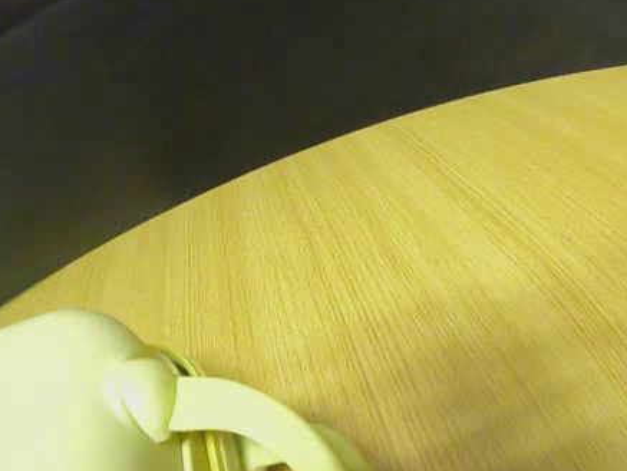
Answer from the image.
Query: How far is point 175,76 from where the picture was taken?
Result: Around 0.430 metres
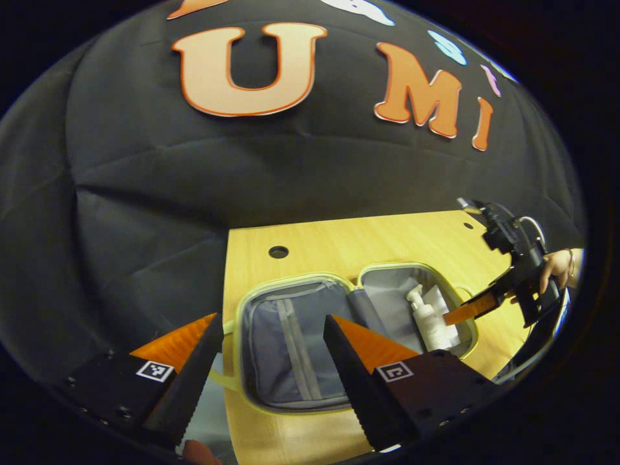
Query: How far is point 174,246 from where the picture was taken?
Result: Around 0.553 metres
